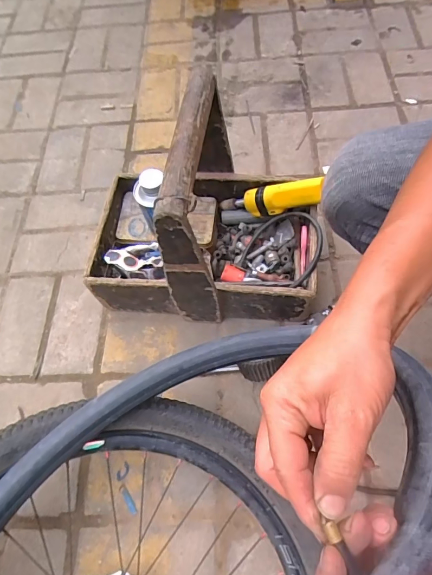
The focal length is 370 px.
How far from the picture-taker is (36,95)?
93.7 centimetres

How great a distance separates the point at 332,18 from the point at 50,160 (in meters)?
0.781

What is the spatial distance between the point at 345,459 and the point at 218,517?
0.381 m

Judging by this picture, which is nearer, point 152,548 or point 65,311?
point 152,548

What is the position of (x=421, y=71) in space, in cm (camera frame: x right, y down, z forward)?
(47.5, -49.6, 86.2)

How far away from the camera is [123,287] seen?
1.866 ft

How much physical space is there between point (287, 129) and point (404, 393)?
26.99 inches

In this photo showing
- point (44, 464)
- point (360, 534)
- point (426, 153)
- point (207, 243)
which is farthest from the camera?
point (207, 243)

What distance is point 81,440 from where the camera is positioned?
16.84 inches

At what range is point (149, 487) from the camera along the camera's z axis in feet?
1.701

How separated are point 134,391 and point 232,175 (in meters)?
0.387

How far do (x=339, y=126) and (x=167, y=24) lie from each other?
1.884ft

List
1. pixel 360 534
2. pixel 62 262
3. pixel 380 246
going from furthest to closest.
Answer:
pixel 62 262, pixel 380 246, pixel 360 534

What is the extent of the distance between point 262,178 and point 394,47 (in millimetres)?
587

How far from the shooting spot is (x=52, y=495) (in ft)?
1.727

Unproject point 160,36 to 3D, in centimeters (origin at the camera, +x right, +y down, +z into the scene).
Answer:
(-14.3, -65.8, 101.1)

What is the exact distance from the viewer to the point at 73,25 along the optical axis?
3.456 ft

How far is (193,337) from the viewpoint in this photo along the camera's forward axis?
620 millimetres

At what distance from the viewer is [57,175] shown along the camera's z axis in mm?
815

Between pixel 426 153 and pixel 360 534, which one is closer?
pixel 360 534

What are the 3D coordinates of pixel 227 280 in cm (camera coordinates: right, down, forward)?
(1.9, -1.1, 60.3)

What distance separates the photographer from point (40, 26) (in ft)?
3.546

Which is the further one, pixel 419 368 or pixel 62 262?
pixel 62 262
